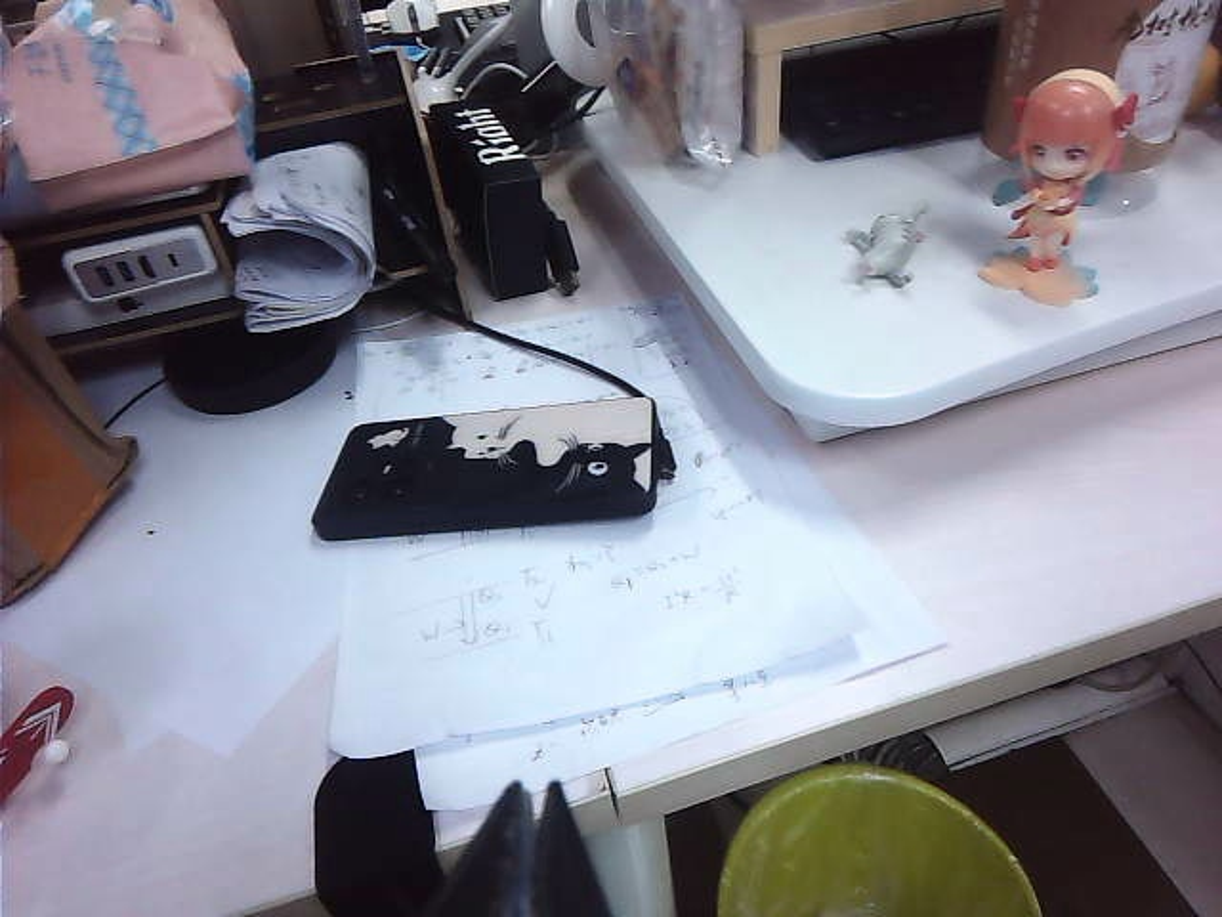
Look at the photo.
The black phone at pixel <554, 463> — real length? -> About 16.9 cm
